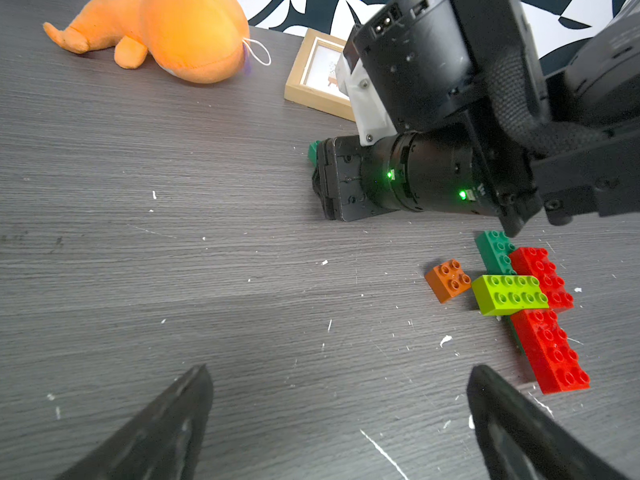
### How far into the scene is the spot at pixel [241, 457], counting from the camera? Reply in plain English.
In camera coordinates, the spot at pixel [241, 457] has a depth of 18.3 centimeters.

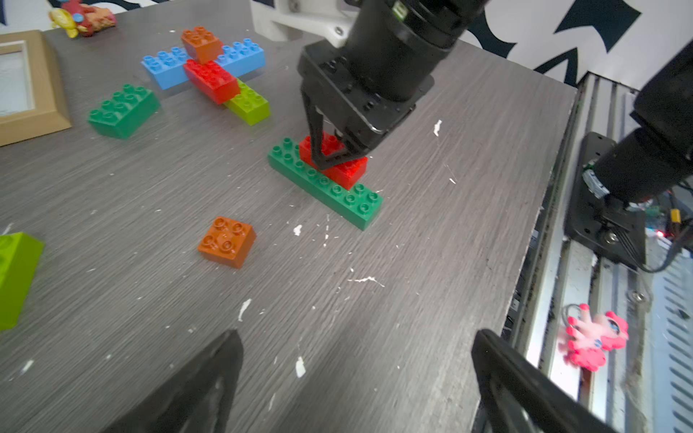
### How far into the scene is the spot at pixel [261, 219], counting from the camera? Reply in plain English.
In camera coordinates, the spot at pixel [261, 219] has a depth of 23.5 centimeters.

